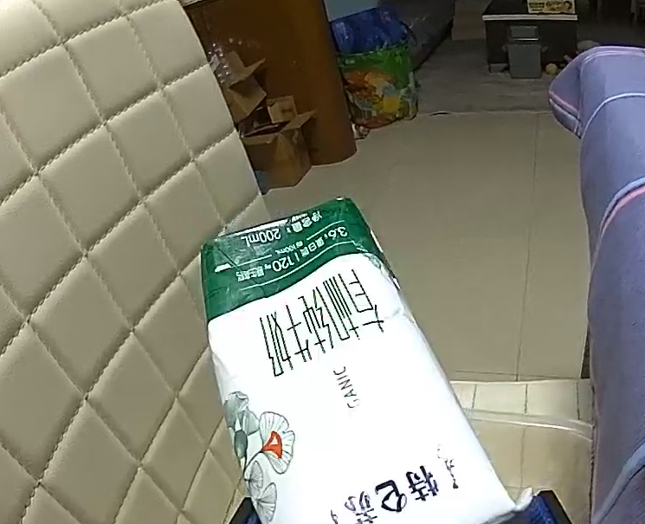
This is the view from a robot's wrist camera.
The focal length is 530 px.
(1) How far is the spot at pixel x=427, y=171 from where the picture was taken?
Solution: Around 82.7 inches.
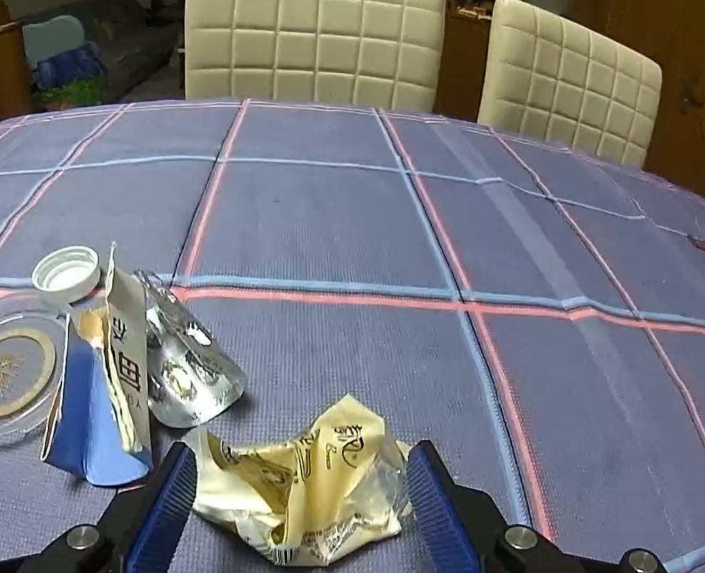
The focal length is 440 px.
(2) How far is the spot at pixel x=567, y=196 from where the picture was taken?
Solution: Around 16.3 inches.
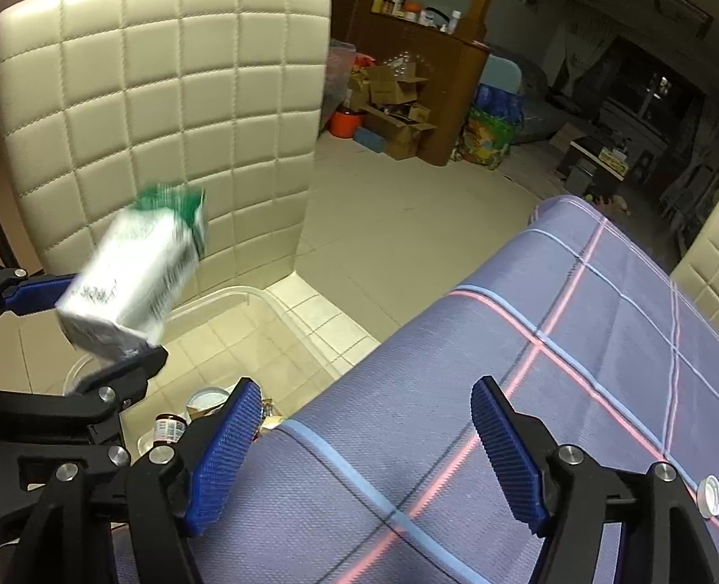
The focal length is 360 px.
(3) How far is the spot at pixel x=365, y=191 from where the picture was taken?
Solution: Around 70.8 inches.
